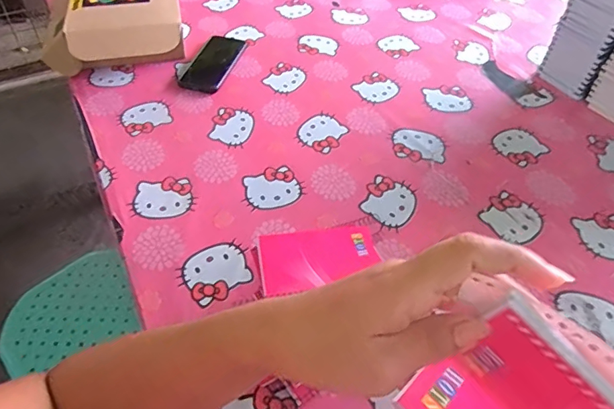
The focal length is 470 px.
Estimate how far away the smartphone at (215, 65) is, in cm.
87.1
